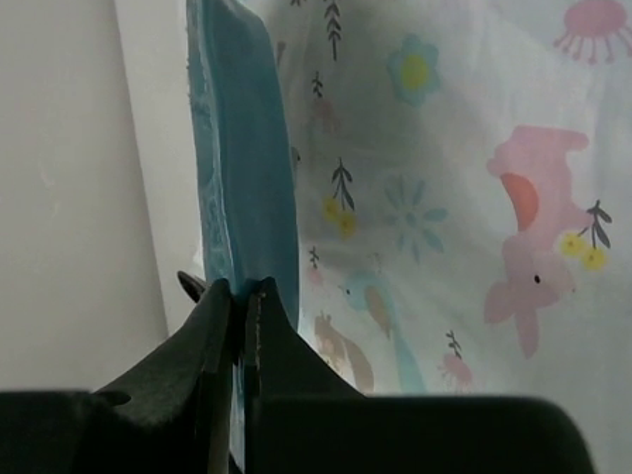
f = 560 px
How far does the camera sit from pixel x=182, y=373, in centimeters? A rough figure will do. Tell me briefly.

Pixel x=182, y=373 is at a depth of 8 cm.

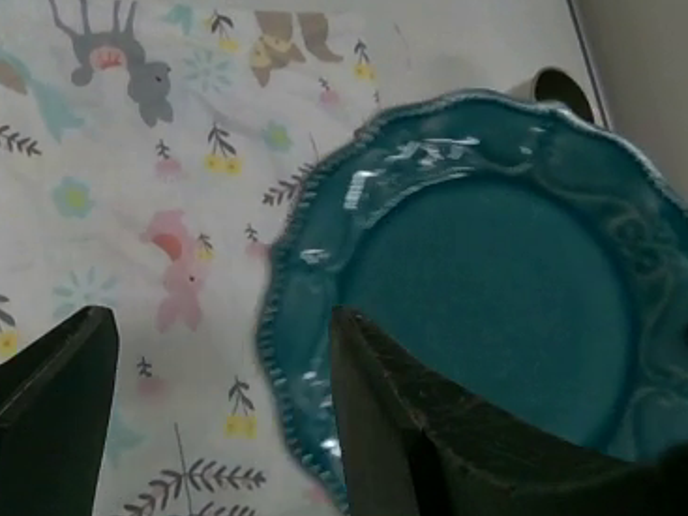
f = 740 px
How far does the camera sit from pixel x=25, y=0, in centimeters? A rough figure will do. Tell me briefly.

Pixel x=25, y=0 is at a depth of 43 cm.

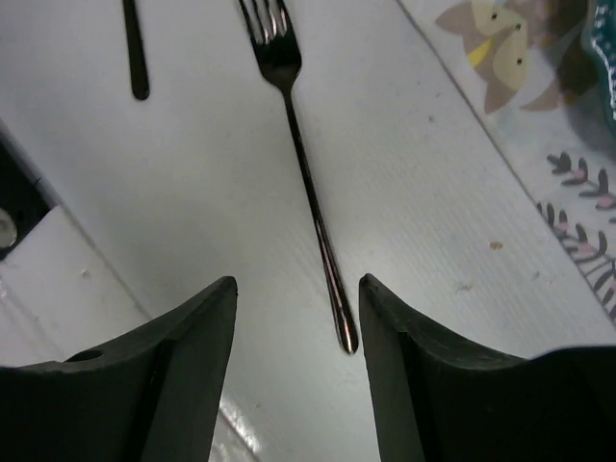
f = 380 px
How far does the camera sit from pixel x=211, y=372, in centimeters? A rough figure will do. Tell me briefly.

Pixel x=211, y=372 is at a depth of 11 cm.

